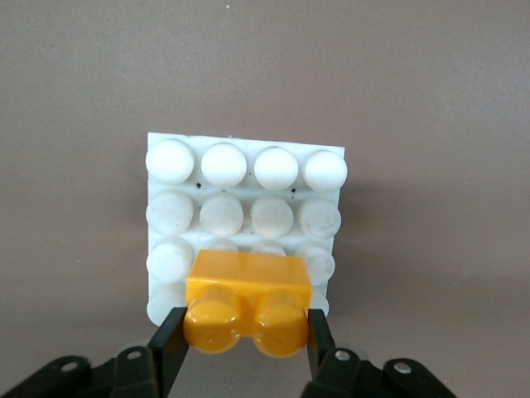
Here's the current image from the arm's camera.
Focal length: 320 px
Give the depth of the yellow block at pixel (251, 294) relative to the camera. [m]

I'd say 0.158 metres.

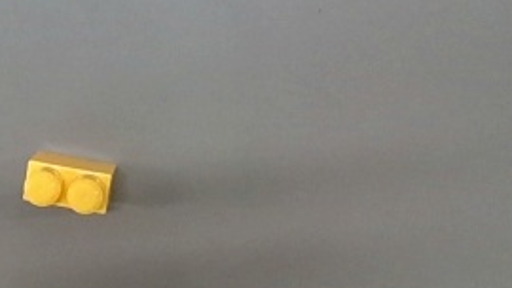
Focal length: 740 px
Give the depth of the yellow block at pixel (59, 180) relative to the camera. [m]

I'd say 0.541 metres.

